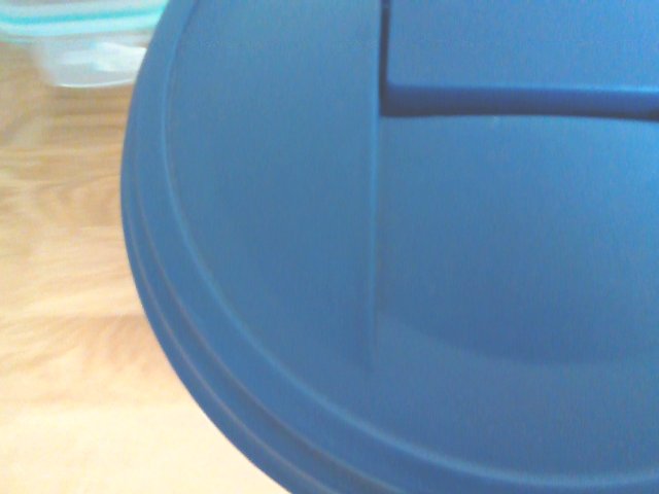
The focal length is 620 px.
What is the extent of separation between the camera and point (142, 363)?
333 mm

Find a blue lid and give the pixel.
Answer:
[413, 258]

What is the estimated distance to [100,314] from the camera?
339 mm

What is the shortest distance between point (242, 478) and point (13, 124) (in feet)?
0.783

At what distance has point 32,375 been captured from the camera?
1.084ft

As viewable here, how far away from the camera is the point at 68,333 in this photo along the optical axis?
1.103 ft

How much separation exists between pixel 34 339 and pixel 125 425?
6.8 cm

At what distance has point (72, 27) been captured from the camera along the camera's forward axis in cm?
31.1

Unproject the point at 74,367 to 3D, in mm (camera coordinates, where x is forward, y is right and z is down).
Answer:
(332, -135, 67)

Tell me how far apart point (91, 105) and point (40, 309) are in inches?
4.79

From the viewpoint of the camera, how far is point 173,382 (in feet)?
1.088

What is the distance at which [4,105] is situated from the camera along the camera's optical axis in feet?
1.209

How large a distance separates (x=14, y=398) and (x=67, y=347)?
0.036m

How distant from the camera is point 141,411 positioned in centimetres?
32.8

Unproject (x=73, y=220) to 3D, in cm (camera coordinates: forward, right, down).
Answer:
(35.2, -14.4, -1.2)
